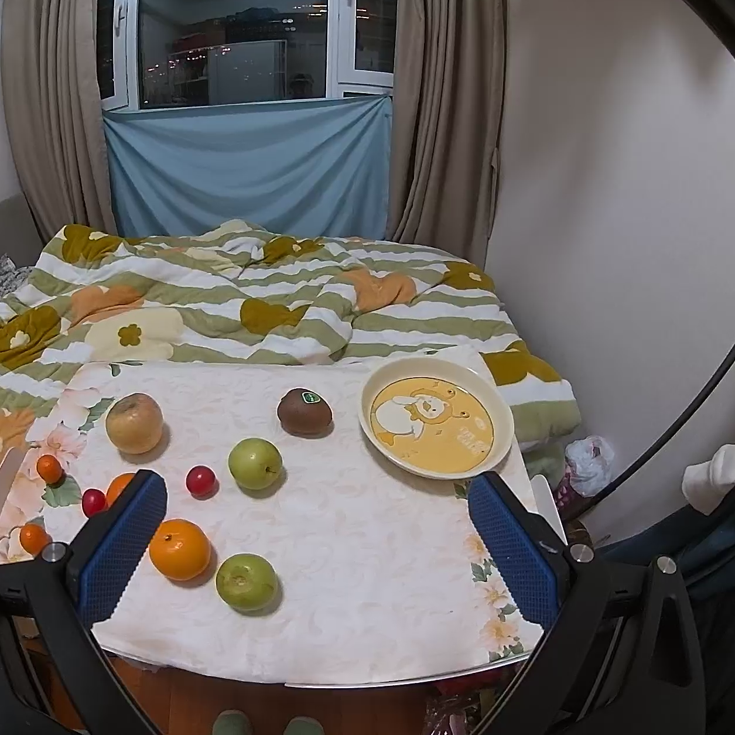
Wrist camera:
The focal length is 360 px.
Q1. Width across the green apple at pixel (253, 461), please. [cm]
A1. About 5.4 cm

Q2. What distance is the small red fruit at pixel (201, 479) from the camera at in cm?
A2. About 35.0 cm

